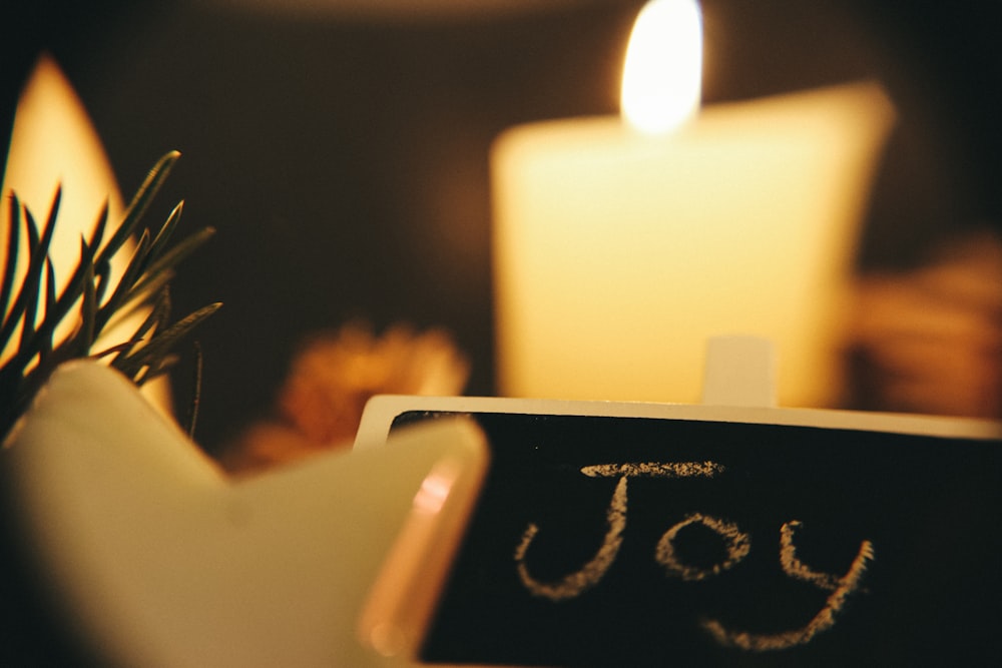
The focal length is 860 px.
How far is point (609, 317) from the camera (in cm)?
14.8
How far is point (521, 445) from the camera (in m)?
0.098
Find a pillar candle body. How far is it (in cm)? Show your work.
Position in the image: (678, 245)
Endpoints: (498, 308), (871, 176)
Size in the image = sqrt((871 - 498)**2 + (308 - 176)**2) = 396 px
Real size ~ 6.8 cm
Distance from the camera = focal length * real size / size in the image = 860 * 6.8 / 396 = 14.8 cm
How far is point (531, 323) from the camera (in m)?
0.147
